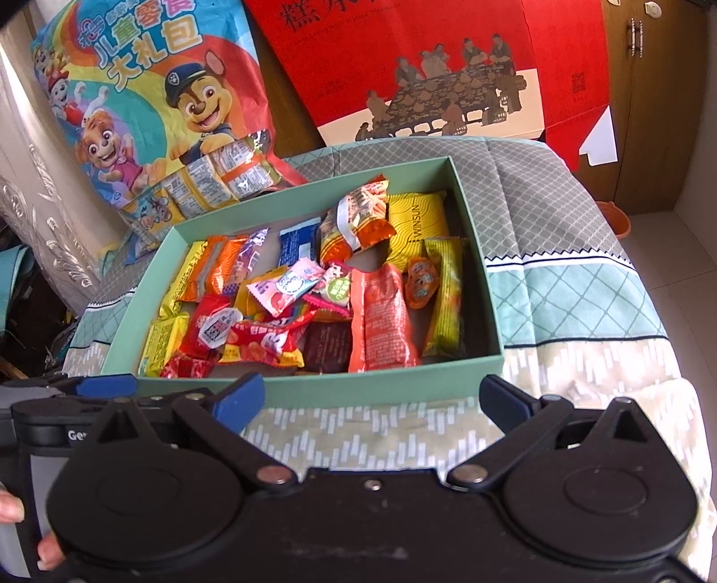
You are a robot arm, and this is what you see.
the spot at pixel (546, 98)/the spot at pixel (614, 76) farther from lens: The spot at pixel (614, 76)
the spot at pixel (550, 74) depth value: 0.376 metres
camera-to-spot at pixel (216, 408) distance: 0.090 metres
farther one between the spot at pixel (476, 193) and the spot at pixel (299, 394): The spot at pixel (476, 193)
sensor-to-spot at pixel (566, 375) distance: 0.215 metres
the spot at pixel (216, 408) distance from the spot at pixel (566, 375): 0.232 metres
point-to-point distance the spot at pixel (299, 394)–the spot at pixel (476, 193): 0.296 metres
